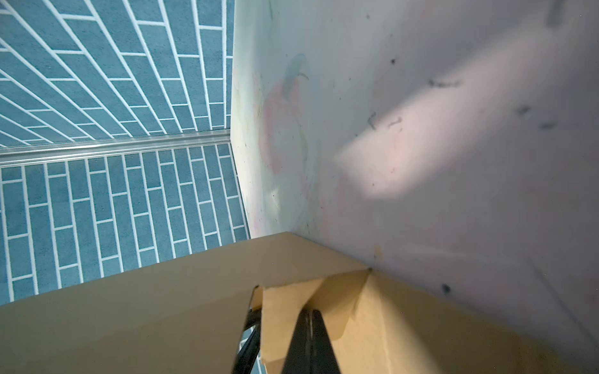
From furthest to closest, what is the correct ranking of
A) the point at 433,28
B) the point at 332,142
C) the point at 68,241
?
the point at 68,241 → the point at 332,142 → the point at 433,28

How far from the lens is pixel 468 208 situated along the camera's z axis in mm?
59

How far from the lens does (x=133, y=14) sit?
0.32 metres

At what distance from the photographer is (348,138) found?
108 mm

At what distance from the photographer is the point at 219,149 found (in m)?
0.72

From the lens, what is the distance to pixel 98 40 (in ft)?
1.14

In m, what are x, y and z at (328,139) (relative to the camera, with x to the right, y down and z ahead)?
(0.017, -0.025, 0.126)

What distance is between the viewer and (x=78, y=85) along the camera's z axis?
418mm

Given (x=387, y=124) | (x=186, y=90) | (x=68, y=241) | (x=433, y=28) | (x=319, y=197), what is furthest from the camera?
(x=68, y=241)

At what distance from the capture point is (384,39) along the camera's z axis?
78mm

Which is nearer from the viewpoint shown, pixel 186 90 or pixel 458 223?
pixel 458 223

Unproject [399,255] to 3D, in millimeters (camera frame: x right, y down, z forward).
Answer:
(41, 27, 87)

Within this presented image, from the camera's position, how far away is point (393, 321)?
8.6 cm

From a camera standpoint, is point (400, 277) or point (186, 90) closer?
point (400, 277)

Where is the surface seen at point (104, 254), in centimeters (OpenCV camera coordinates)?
(-50.9, 16.6, 57.9)

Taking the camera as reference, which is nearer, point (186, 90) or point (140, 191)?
point (186, 90)

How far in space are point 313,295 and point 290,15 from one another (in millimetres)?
160

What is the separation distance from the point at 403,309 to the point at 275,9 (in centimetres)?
20.0

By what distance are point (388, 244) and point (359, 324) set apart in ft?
0.16

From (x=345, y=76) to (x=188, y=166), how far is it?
26.97 inches

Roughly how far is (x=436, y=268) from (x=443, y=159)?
0.114 feet

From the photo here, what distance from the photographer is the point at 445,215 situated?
6.6 centimetres

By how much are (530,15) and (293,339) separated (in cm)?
10.1
